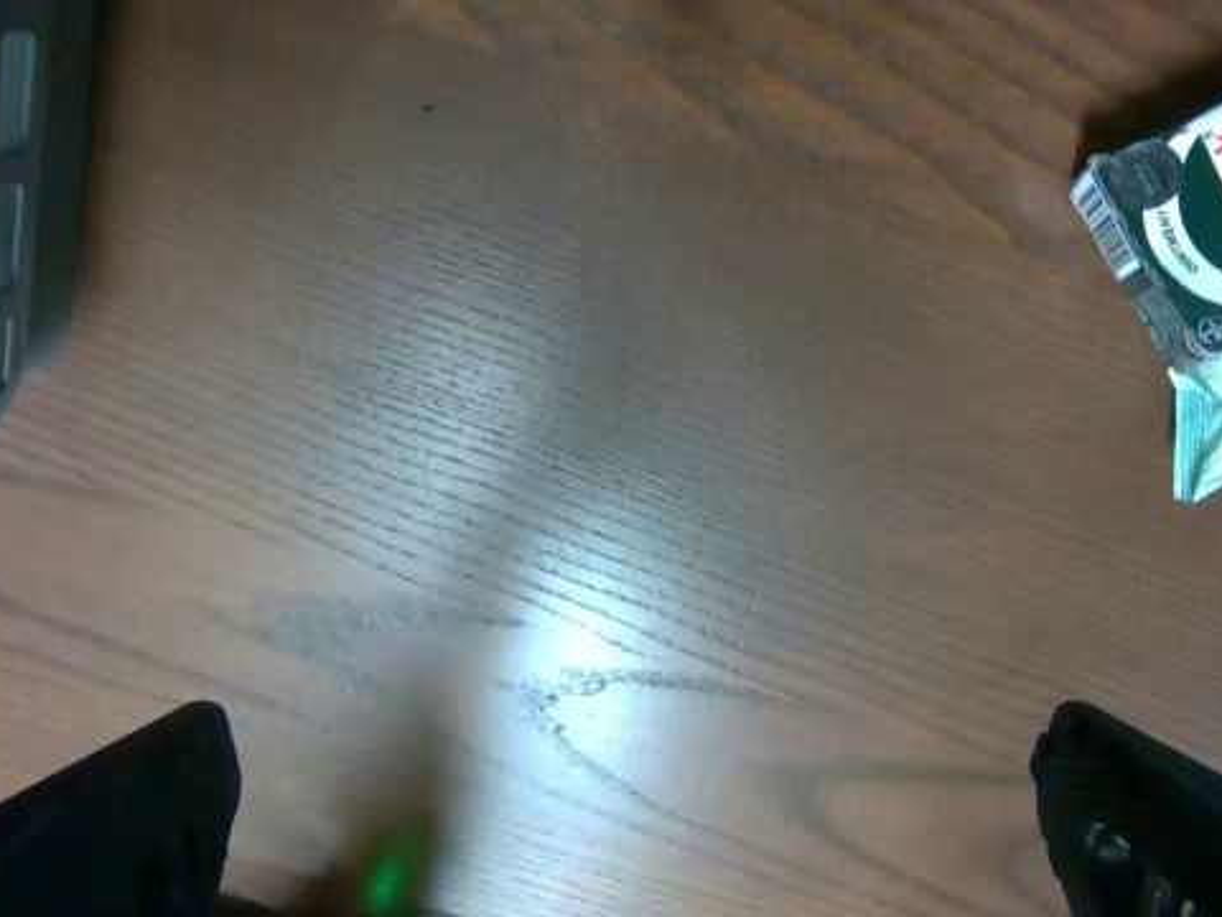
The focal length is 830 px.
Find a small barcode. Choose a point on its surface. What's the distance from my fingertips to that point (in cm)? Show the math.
Where the fingertips would meet: pixel (618, 754), depth ≈ 9.5 cm
Small barcode: pixel (1098, 215), depth ≈ 23.0 cm
Ahead = object depth − fingertip depth = 23.0 − 9.5 = 13.5 cm
Right of the fingertips ≈ 13.3 cm
Down from the fingertips ≈ -10.3 cm
Distance = √(ahead² + right² + down²) = √(13.5² + 13.3² + (-10.3)²) = 21.6 cm
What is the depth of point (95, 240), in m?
0.259
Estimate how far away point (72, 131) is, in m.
0.234
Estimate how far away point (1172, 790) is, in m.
0.072
